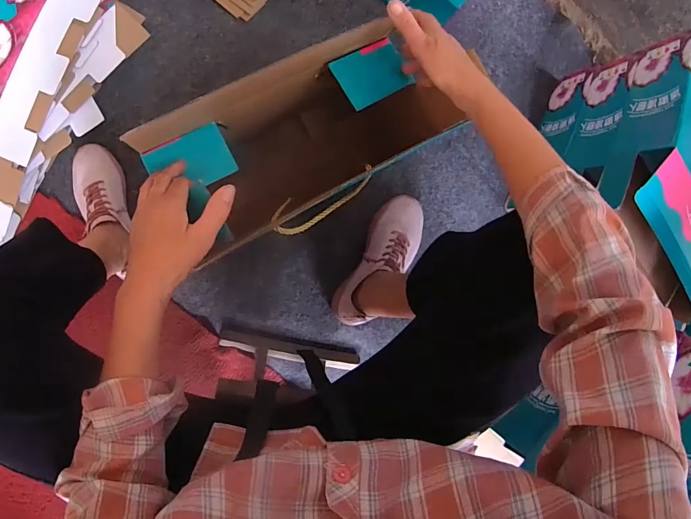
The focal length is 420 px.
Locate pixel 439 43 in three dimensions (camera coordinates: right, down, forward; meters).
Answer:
(0.096, -0.196, 0.351)

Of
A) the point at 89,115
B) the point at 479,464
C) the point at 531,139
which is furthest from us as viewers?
the point at 89,115

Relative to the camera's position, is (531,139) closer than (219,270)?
Yes

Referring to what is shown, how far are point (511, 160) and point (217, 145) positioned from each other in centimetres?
31.7

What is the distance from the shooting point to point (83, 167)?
0.599m

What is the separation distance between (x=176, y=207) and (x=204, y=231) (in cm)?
3.6

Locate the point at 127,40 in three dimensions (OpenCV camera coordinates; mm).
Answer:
(-375, -383, 594)

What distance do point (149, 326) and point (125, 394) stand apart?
63mm

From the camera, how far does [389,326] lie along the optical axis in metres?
0.782

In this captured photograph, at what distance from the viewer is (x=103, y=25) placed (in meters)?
0.555

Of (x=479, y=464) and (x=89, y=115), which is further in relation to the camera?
(x=89, y=115)

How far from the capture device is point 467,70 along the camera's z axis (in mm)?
347

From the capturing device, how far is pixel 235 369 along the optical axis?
0.723 m

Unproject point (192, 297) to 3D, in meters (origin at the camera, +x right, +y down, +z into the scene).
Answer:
(-0.263, 0.071, 0.699)

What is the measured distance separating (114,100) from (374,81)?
1.628ft

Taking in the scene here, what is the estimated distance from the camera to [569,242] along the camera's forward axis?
285 millimetres

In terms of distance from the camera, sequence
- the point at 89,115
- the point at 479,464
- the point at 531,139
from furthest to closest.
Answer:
the point at 89,115
the point at 531,139
the point at 479,464

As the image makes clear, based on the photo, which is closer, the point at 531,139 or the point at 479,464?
the point at 479,464

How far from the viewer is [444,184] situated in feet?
2.619

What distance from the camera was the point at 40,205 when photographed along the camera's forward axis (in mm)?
617

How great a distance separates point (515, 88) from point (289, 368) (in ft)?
2.477

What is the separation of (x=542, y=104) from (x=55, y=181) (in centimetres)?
105.5

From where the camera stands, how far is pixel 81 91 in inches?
22.76
